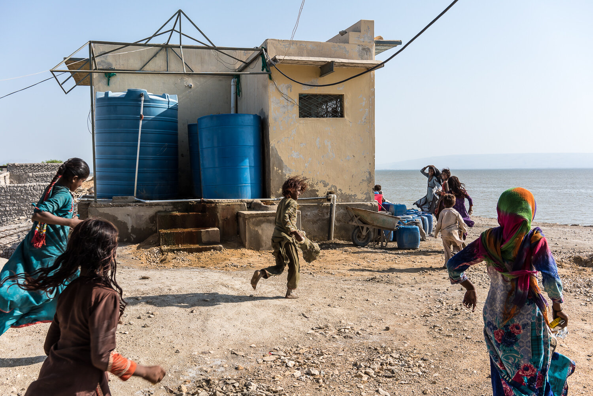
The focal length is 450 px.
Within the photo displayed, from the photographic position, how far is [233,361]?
3.73 meters

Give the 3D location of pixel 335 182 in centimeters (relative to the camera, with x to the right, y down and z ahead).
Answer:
(82, -32, 947)

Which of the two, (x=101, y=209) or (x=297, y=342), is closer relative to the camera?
(x=297, y=342)

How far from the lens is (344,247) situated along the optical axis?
9.19 meters

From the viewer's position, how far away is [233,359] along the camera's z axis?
3777 millimetres

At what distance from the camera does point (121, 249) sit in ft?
25.8

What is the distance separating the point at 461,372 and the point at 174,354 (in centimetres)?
234

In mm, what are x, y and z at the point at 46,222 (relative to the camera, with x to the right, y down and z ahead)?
(-1708, 170, 3086)

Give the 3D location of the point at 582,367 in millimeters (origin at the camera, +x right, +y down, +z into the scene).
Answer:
(2290, 1358, 3611)

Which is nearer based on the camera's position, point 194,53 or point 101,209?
point 101,209

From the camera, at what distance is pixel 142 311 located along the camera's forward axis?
4.73 m

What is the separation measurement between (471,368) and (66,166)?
11.3 ft

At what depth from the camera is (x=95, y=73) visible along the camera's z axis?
10.5 meters

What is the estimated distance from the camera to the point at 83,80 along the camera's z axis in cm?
1091

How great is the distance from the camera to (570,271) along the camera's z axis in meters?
7.27

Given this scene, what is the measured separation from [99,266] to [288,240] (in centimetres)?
354

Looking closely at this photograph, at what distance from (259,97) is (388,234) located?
3954mm

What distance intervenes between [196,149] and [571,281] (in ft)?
24.7

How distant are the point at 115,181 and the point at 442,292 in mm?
6464

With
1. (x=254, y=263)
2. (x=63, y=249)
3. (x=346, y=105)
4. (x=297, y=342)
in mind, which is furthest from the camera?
(x=346, y=105)

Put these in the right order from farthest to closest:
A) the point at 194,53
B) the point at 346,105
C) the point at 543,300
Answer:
the point at 194,53 → the point at 346,105 → the point at 543,300

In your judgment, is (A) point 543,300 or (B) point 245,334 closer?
(A) point 543,300

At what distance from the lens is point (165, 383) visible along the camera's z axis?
332 centimetres
